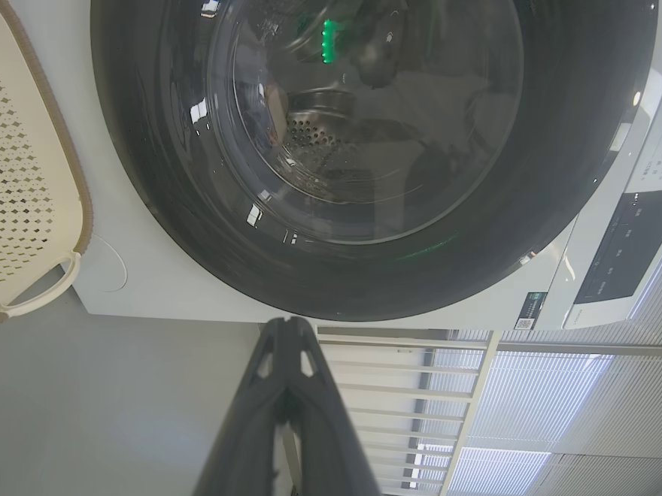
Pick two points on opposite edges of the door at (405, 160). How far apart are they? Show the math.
True size ≈ 45.8 cm
Endpoints: (121, 160), (611, 160)
Apparent size = 611 - 121 = 490 px
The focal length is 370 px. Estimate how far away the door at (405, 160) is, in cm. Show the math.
Distance from the camera = focal length · true size / apparent size = 370 · 45.8 / 490 = 34.6 cm
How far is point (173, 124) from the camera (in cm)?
35.2
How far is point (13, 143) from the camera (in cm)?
39.9
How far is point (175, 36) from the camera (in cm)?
31.1
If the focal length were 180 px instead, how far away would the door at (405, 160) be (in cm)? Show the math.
Distance from the camera = focal length · true size / apparent size = 180 · 45.8 / 490 = 16.8 cm
